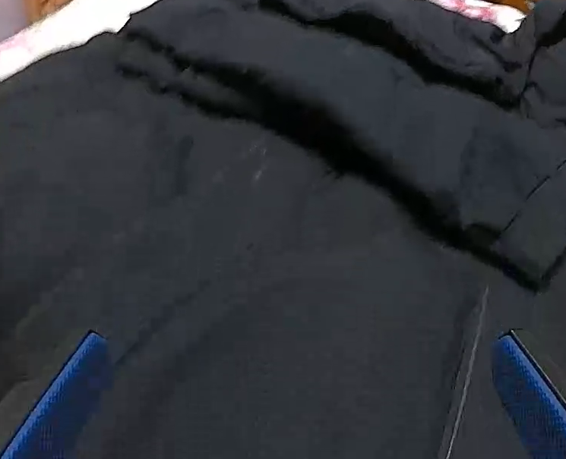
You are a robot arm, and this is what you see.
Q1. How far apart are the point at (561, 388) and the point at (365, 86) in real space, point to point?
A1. About 29.1 cm

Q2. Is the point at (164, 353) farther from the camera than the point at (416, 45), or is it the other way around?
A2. The point at (416, 45)

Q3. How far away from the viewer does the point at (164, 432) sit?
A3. About 18.5 cm

